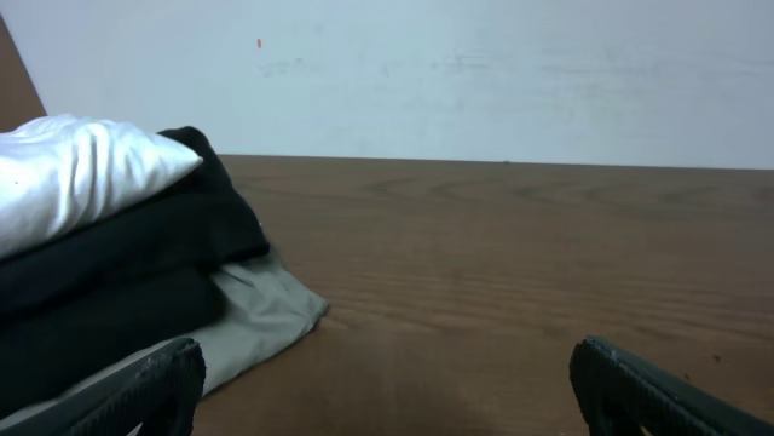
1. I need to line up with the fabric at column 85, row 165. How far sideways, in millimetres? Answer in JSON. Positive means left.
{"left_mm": 180}
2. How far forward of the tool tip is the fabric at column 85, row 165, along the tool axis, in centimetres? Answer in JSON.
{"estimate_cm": 15.0}
